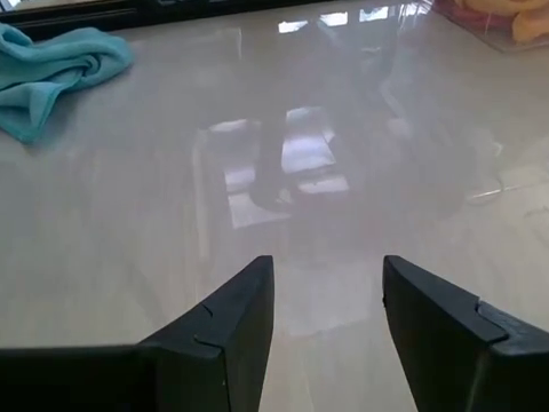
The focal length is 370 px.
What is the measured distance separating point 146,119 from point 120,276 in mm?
167

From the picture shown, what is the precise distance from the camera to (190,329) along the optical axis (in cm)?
6.5

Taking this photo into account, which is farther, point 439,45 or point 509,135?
point 439,45

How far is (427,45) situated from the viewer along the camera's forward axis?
39.7 cm

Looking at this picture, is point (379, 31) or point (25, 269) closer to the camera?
point (25, 269)

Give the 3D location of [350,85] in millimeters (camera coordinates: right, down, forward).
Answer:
(73, -114, 350)

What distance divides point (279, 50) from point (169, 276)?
0.295 metres

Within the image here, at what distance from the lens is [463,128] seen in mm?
291

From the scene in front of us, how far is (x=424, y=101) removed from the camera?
321 millimetres

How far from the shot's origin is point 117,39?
0.407 m

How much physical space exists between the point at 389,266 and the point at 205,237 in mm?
157

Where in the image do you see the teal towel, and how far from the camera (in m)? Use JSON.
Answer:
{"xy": [9, 69], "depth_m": 0.356}

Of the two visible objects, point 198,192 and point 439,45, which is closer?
point 198,192

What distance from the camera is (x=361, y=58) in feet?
1.264

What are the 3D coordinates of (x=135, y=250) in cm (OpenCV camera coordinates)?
(-8.5, 2.7, 23.5)

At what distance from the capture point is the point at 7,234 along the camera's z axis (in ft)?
0.836

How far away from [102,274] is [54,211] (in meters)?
0.075

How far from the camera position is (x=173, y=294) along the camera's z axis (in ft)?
0.689
